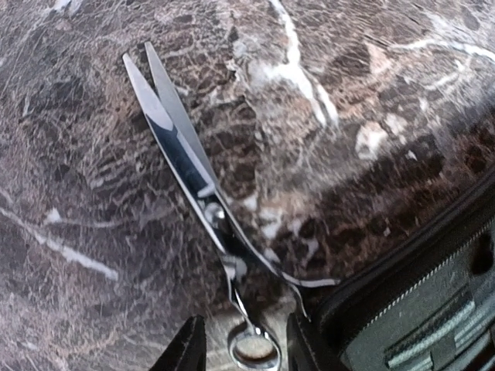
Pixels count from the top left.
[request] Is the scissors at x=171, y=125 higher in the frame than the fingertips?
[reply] Yes.
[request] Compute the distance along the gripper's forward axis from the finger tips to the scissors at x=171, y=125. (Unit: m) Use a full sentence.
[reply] The fingertips would come level with the scissors at x=171, y=125 after a forward move of 0.037 m.
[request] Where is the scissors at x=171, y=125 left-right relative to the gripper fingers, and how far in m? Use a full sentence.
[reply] The left/right displacement of the scissors at x=171, y=125 relative to the tool tip is 0.029 m to the left.
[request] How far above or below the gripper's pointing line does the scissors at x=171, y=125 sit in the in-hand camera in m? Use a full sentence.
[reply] In the end effector frame, the vertical misalignment between the approach axis and the scissors at x=171, y=125 is 0.068 m up.
